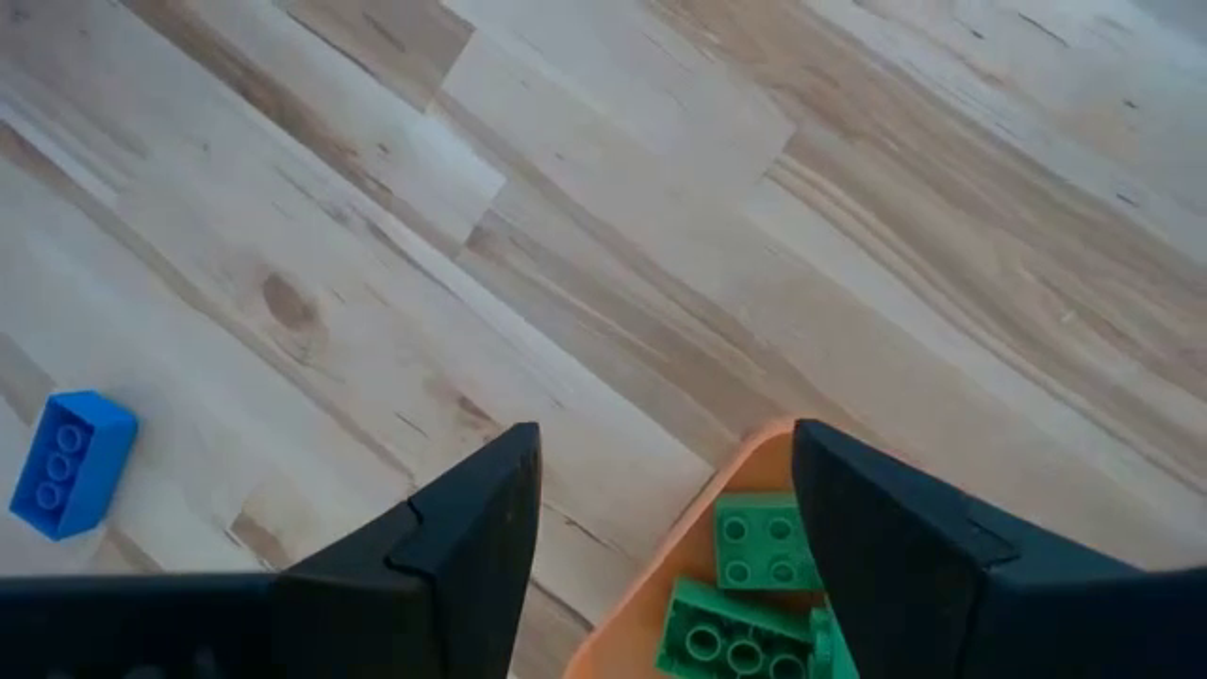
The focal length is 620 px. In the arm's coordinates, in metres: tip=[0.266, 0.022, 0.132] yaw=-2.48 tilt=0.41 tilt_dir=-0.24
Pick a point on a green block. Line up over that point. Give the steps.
Green block: at (764, 557)
Where the gripper would land: (733, 374)
Gap right in the image ≈ 0.014 m
Gap up in the image ≈ -0.067 m
Image right, in the arm's axes = (cos(yaw), sin(yaw)) = (cos(-2.48), sin(-2.48)) = (-0.789, -0.614)
Image up, in the arm's axes = (-sin(yaw), cos(yaw)) = (0.614, -0.789)
Move = gap right × image right + gap up × image up = 0.014 × (-0.789, -0.614) + (-0.067) × (0.614, -0.789) = (-0.052, 0.044) m
Target = tip + move = (0.266, 0.022) + (-0.052, 0.044) = (0.214, 0.066) m
Length of the move = √((-0.052)² + 0.044²) = 0.068 m
Lined up before moving (within 0.02 m)? 0.068 ≥ 0.02, so no
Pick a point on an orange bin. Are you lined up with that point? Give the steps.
Orange bin: at (617, 651)
Where the gripper would land: (733, 374)
Gap right in the image ≈ -0.048 m
Gap up in the image ≈ -0.121 m
Image right, in the arm's axes = (cos(yaw), sin(yaw)) = (cos(-2.48), sin(-2.48)) = (-0.789, -0.614)
Image up, in the arm's axes = (-sin(yaw), cos(yaw)) = (0.614, -0.789)
Move = gap right × image right + gap up × image up = -0.048 × (-0.789, -0.614) + (-0.121) × (0.614, -0.789) = (-0.036, 0.125) m
Target = tip + move = (0.266, 0.022) + (-0.036, 0.125) = (0.230, 0.147) m
Length of the move = √((-0.036)² + 0.125²) = 0.130 m
Lined up (within 0.02 m)? 0.130 ≥ 0.02, so no
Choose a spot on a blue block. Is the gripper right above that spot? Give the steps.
Blue block: at (82, 444)
Where the gripper would land: (733, 374)
Gap right in the image ≈ -0.301 m
Gap up in the image ≈ -0.038 m
Image right, in the arm's axes = (cos(yaw), sin(yaw)) = (cos(-2.48), sin(-2.48)) = (-0.789, -0.614)
Image up, in the arm's axes = (-sin(yaw), cos(yaw)) = (0.614, -0.789)
Move = gap right × image right + gap up × image up = -0.301 × (-0.789, -0.614) + (-0.038) × (0.614, -0.789) = (0.214, 0.215) m
Target = tip + move = (0.266, 0.022) + (0.214, 0.215) = (0.480, 0.237) m
Length of the move = √(0.214² + 0.215²) = 0.303 m
Lined up (within 0.02 m)? 0.303 ≥ 0.02, so no
